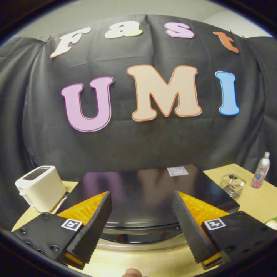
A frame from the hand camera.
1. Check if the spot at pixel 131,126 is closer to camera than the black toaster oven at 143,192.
no
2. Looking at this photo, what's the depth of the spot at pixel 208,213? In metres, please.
approximately 0.077 metres
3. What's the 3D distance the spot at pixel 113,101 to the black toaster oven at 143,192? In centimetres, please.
approximately 48.8 centimetres
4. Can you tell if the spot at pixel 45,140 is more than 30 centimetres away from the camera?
yes
